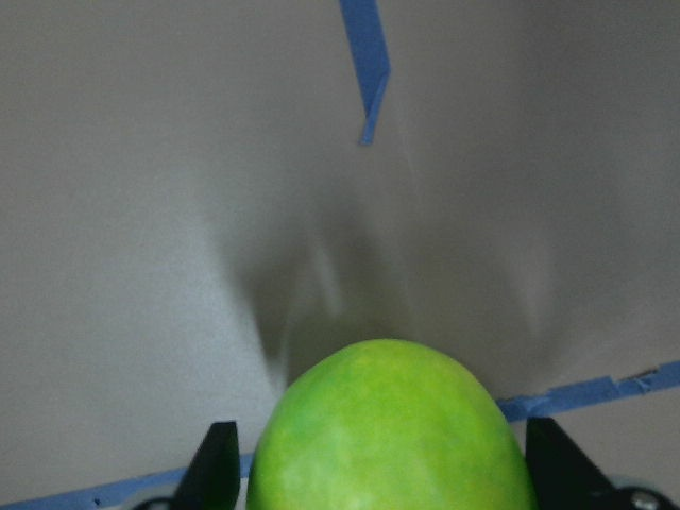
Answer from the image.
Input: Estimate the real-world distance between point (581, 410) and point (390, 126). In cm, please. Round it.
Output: Somewhere around 12 centimetres.
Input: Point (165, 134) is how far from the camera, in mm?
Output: The camera is 147 millimetres from point (165, 134).
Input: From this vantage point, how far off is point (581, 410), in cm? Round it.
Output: Estimated at 17 centimetres.
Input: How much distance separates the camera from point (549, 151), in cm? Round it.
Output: Somewhere near 14 centimetres.
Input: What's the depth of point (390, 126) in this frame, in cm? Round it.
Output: Maybe 14 centimetres.
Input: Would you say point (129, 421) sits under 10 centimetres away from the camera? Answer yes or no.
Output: no
